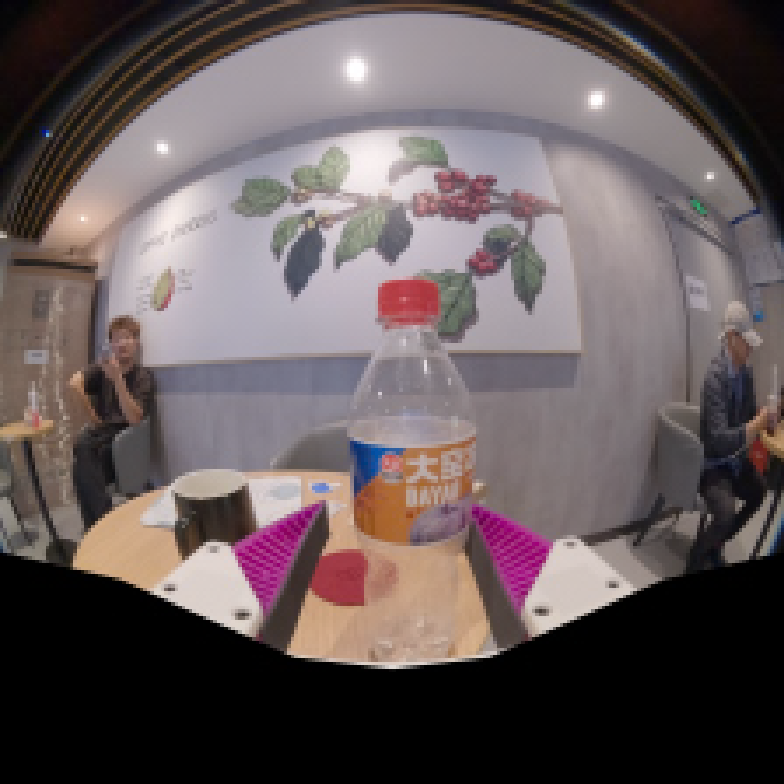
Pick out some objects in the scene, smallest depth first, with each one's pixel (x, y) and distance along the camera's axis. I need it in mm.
1. black mug: [215, 505]; 233 mm
2. red round coaster: [337, 575]; 262 mm
3. white paper: [274, 498]; 443 mm
4. gray chair: [323, 449]; 1131 mm
5. coffee plant wall picture: [323, 225]; 1231 mm

